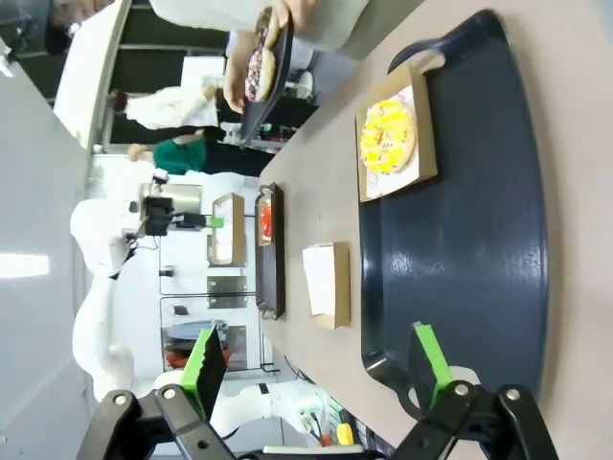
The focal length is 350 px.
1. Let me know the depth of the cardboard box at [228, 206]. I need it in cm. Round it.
72 centimetres
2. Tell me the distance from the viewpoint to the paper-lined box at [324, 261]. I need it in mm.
619 millimetres
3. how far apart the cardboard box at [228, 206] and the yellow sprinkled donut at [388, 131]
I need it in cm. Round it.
43 centimetres
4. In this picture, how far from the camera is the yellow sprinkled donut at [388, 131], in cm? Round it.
39 centimetres
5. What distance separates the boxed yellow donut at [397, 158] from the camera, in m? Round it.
0.38 metres
